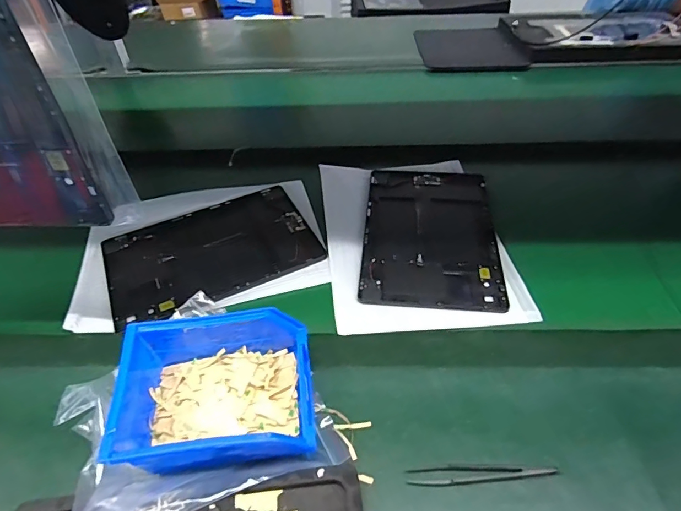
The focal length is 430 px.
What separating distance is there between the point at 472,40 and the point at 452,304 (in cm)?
70.6

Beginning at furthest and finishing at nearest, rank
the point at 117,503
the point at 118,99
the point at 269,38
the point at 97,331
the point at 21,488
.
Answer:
the point at 269,38 > the point at 118,99 > the point at 97,331 > the point at 21,488 > the point at 117,503

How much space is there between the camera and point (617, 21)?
97.8 cm

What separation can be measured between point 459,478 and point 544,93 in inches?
30.01

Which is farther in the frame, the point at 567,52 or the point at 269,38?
the point at 269,38

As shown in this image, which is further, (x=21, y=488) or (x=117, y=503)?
(x=21, y=488)

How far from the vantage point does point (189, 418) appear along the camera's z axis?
342mm

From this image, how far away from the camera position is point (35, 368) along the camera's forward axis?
427mm

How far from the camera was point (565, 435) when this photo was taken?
13.85 inches

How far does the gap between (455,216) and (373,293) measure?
6.92 inches

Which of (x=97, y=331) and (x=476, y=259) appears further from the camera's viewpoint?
(x=476, y=259)

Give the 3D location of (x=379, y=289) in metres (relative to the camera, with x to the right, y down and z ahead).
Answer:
(0.042, 0.037, 0.467)

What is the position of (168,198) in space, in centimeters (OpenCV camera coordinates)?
(-24.5, -8.1, 61.4)

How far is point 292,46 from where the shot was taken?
131.0cm

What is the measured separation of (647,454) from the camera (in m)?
0.34

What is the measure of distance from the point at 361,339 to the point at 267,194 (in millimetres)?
268

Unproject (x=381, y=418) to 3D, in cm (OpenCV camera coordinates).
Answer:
(3.5, 13.9, 36.6)

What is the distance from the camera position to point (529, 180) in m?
0.69

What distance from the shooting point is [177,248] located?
0.52 metres

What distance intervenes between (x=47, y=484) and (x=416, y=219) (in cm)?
45.6

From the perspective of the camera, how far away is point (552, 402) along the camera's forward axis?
0.37 meters

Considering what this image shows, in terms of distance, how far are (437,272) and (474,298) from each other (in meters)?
0.05

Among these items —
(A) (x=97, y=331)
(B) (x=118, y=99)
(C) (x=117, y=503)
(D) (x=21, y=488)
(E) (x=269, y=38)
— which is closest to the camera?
(C) (x=117, y=503)
